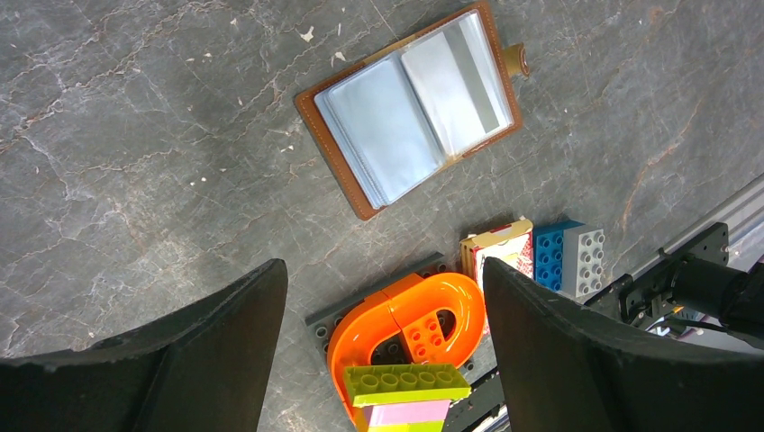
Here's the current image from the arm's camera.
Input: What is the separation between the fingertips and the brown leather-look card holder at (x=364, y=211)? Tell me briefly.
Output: roughly 15.2 centimeters
